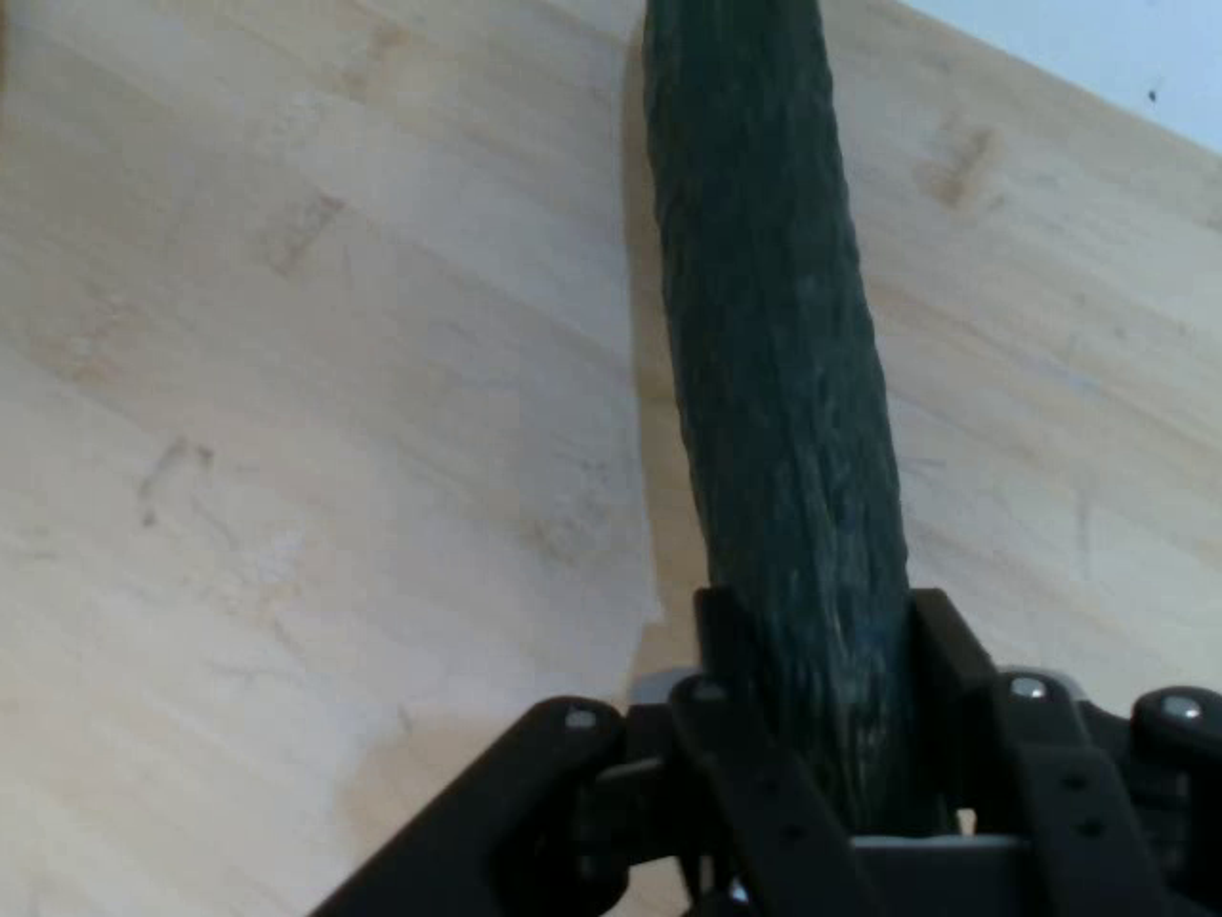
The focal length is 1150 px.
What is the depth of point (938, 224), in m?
0.28
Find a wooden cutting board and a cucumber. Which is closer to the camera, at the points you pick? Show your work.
Wooden cutting board: at (325, 421), depth ≈ 27.4 cm
Cucumber: at (774, 363), depth ≈ 17.5 cm
Depths: 17.5 < 27.4
Closer to the camera: cucumber
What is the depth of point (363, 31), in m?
0.30
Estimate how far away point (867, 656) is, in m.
0.16
